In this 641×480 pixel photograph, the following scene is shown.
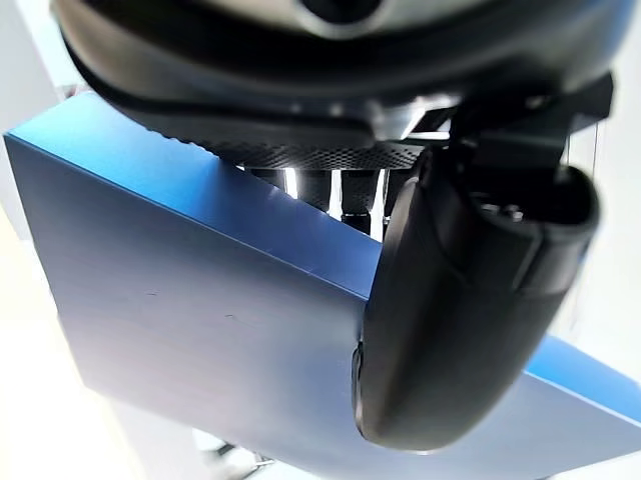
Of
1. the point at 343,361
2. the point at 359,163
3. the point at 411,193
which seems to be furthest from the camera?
the point at 343,361

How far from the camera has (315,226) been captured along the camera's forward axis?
105 mm

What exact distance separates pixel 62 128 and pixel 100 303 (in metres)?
0.072

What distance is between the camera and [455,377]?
0.225 feet

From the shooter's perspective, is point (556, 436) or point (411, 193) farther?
point (556, 436)

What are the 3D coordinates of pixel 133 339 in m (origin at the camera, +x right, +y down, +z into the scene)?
(-0.094, 0.040, 0.141)

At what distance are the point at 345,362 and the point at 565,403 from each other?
0.098 meters

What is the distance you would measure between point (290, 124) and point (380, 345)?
5.8 centimetres

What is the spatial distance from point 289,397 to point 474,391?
10.7 centimetres

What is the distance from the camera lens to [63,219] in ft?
0.326

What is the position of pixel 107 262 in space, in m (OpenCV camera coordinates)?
(-0.083, 0.003, 0.110)

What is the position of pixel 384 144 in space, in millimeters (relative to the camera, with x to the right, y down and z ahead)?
(13, -29, 78)

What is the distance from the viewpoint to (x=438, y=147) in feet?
0.197

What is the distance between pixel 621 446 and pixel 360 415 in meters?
0.162

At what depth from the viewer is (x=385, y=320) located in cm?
7.6

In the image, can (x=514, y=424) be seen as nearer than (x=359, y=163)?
No

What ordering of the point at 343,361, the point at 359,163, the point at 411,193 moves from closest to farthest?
the point at 411,193 < the point at 359,163 < the point at 343,361

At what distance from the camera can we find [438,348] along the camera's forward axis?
6.6 cm

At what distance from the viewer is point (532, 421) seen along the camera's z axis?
14.4 centimetres

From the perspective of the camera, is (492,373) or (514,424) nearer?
(492,373)

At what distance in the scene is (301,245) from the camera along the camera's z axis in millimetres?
99

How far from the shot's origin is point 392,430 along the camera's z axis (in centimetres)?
8.5

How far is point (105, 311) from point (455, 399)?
0.141m
